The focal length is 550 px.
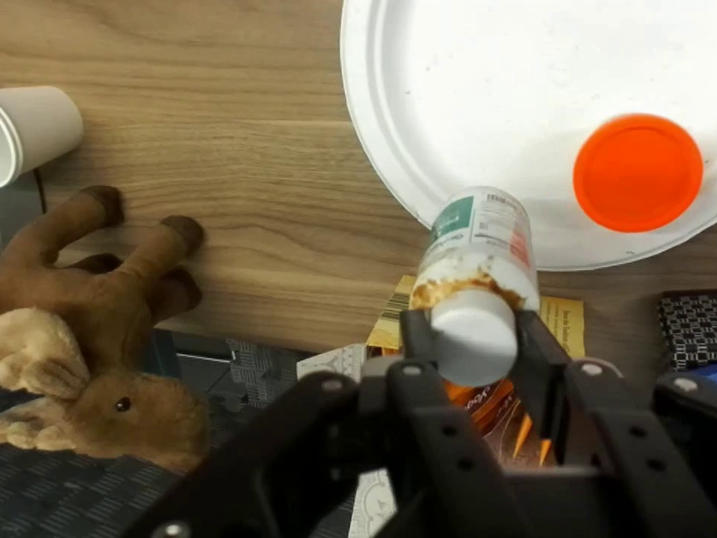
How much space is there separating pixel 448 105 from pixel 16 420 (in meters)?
0.290

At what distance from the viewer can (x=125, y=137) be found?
1.262 feet

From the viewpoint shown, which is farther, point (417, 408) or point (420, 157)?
point (420, 157)

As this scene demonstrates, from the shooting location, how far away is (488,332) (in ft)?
0.503

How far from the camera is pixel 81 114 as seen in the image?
1.275ft

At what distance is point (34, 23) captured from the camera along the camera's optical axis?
0.368 meters

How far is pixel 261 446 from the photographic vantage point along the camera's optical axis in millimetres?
99

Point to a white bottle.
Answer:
[481,231]

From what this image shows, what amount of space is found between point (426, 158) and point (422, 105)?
0.094 ft

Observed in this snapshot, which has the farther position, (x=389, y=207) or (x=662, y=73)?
(x=389, y=207)

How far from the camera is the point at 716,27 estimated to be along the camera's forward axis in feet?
0.794

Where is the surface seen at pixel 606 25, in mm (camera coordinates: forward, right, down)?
(257, 117, -115)

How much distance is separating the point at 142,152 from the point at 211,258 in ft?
0.287

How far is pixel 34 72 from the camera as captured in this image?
38.6 cm

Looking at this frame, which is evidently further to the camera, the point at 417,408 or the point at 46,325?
the point at 46,325

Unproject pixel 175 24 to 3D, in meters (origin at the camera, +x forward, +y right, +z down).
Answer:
(0.335, -0.110, -0.148)

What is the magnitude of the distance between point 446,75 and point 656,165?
0.118 m

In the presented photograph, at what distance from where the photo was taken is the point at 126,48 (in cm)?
35.3
